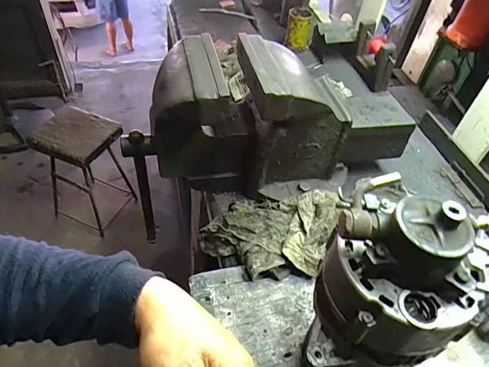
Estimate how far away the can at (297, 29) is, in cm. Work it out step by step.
Opposite edges: (302, 7), (296, 52)
Physical size ≈ 14.6 cm
Size in pixels = sqrt((302 - 296)^2 + (52 - 7)^2) = 45 px
Focal length ≈ 370 px
Distance = focal length * physical size / size in pixels = 370 * 14.6 / 45 = 120.0 cm
